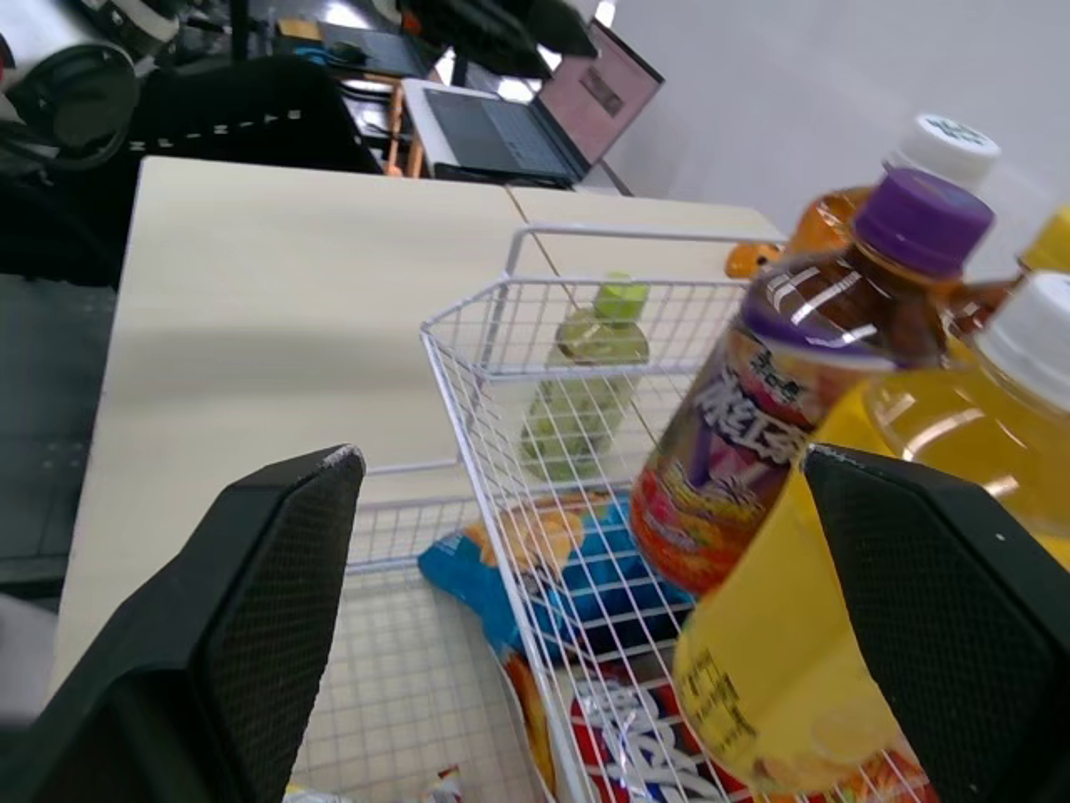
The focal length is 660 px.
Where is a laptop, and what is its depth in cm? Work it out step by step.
Location: (555, 138)
Edge pixels: (455, 156), (657, 72)
Size in pixels = √((657 − 455)² + (156 − 72)²) = 219 px
Real size ≈ 37.1 cm
Depth = focal length × real size / size in pixels = 660 × 37.1 / 219 = 111.8 cm
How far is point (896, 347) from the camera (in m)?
0.18
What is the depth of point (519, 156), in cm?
111.2
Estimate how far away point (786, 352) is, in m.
0.18
